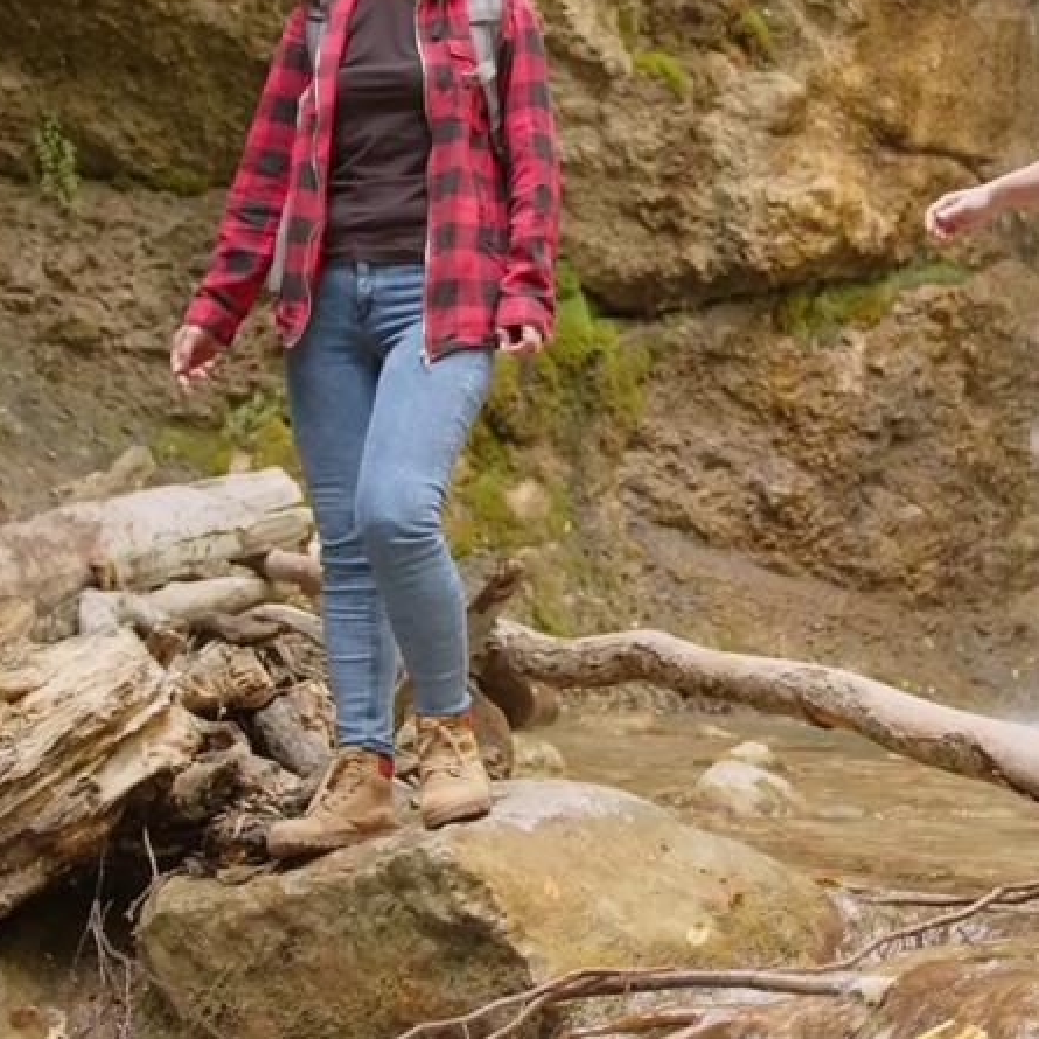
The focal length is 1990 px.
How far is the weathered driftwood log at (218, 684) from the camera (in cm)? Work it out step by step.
Edge pixels: (172, 680), (277, 680)
Physical size ~ 23.0 cm
Size in the image = 277 - 172 = 105 px
Depth = focal length * physical size / size in the image = 1990 * 23.0 / 105 = 435.9 cm
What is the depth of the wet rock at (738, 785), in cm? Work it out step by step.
Edge pixels: (697, 778), (797, 807)
Physical size ~ 29.2 cm
Size in the image = sqrt((797 - 697)**2 + (807 - 778)**2) = 104 px
Depth = focal length * physical size / size in the image = 1990 * 29.2 / 104 = 558.7 cm
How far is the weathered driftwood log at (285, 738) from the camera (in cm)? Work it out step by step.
Edge pixels: (308, 681), (308, 783)
Physical size ~ 22.4 cm
Size in the image = 783 - 681 = 102 px
Depth = focal length * physical size / size in the image = 1990 * 22.4 / 102 = 437.0 cm
